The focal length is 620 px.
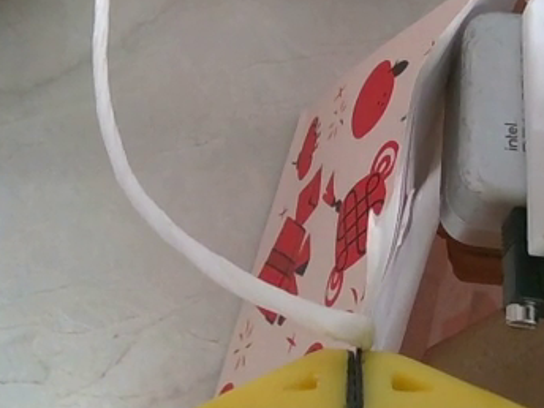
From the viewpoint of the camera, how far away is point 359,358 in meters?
0.087

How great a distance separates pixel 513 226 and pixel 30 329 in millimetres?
273

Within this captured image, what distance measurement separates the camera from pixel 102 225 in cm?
33.6

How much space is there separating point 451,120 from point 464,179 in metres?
0.016

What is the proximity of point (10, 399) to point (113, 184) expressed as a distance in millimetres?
111

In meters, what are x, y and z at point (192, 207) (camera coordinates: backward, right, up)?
(-0.348, -0.043, -0.002)

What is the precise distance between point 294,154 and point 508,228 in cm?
23.5

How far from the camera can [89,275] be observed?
0.329 metres

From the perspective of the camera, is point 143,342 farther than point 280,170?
No

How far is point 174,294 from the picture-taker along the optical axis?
0.336 metres

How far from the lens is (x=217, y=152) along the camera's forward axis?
0.358m

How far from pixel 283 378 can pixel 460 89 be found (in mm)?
58

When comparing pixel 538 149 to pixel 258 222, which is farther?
pixel 258 222

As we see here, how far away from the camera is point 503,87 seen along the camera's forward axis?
0.102 metres

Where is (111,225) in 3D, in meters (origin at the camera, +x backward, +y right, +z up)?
(-0.337, -0.082, -0.010)

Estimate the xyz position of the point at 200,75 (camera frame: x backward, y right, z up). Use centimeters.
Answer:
(-36.7, -4.2, 7.6)

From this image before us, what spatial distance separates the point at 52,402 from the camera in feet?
1.027

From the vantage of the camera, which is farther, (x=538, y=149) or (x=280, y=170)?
(x=280, y=170)

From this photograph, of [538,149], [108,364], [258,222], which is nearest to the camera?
[538,149]

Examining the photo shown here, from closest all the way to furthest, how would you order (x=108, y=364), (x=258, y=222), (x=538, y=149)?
(x=538, y=149)
(x=108, y=364)
(x=258, y=222)

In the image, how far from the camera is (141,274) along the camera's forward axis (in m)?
0.335

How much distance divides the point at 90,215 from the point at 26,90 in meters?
0.076

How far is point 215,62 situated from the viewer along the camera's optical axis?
0.371 metres
